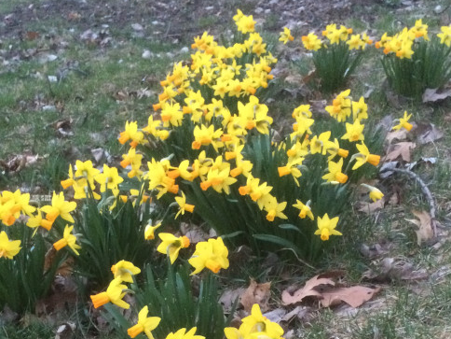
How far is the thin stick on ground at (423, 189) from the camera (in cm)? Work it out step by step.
Endpoints: (382, 169), (436, 236)
Physical size ≈ 42.4 cm
Size in pixels = √((436 - 382)² + (236 - 169)²) = 86 px
Focal length ≈ 570 px
Distance from the camera = focal length × physical size / size in pixels = 570 × 42.4 / 86 = 281.0 cm
